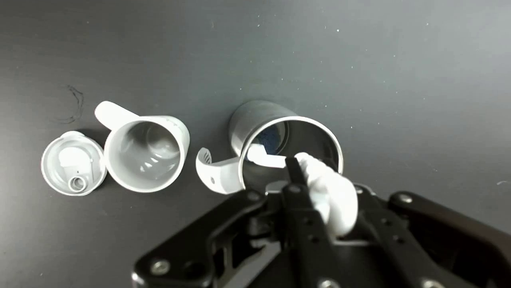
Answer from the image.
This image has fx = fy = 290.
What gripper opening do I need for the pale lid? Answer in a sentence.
To fit around the pale lid, the fingers should spread 8.9 centimeters.

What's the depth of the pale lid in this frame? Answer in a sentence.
The camera sees the pale lid at a depth of 42.3 centimeters.

